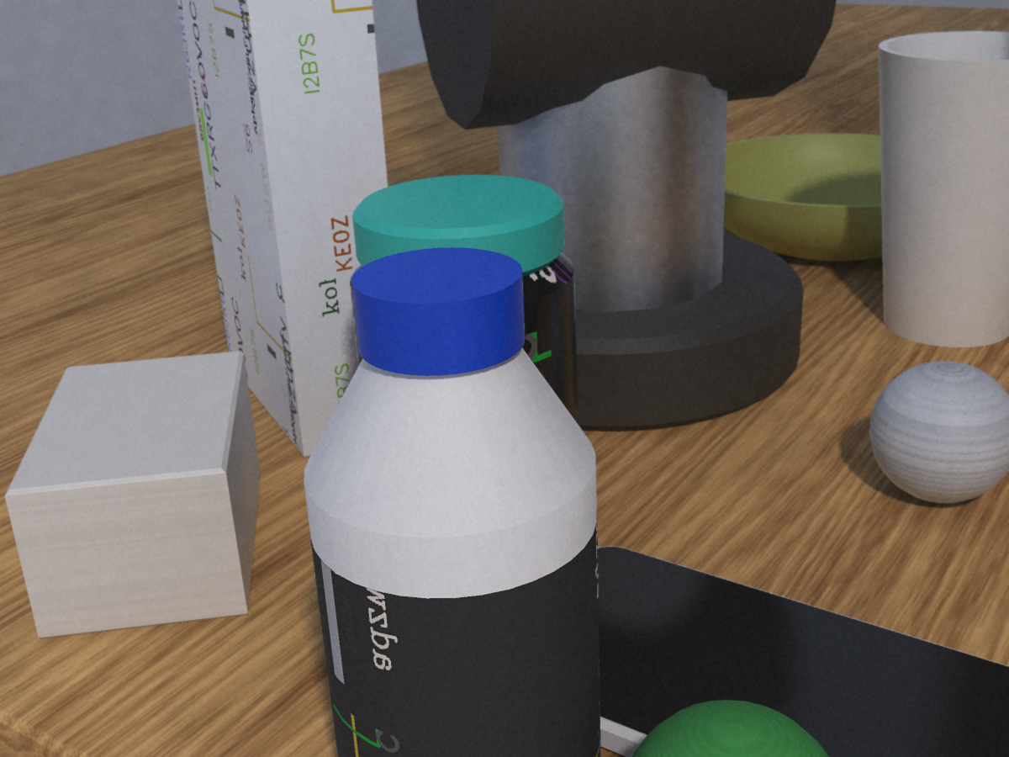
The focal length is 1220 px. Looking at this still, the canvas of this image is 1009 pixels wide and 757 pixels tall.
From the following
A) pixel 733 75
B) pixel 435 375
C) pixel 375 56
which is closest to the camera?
pixel 435 375

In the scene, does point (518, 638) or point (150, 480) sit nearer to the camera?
point (518, 638)

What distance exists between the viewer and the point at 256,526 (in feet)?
1.24

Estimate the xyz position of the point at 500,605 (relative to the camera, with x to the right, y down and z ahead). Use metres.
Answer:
(-0.001, 0.039, 0.211)

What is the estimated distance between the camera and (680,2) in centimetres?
38.6

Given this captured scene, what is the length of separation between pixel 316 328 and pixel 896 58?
0.770 ft

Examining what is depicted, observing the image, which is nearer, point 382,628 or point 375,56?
point 382,628

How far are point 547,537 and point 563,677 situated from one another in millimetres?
32

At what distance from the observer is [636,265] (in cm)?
43.0

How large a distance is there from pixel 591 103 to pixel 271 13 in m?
0.11

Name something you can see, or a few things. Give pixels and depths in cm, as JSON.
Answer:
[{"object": "block", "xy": [139, 496], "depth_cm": 31.4}, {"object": "cup", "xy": [945, 187], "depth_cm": 45.3}]

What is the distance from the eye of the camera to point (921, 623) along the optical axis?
31.7 centimetres

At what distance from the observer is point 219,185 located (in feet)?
1.45

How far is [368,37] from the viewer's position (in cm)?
37.7

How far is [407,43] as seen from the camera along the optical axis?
3.34 m

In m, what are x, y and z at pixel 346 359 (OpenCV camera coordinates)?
(-0.053, -0.006, 0.412)

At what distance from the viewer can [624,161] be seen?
41.5 cm

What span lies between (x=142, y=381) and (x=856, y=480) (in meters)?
0.23
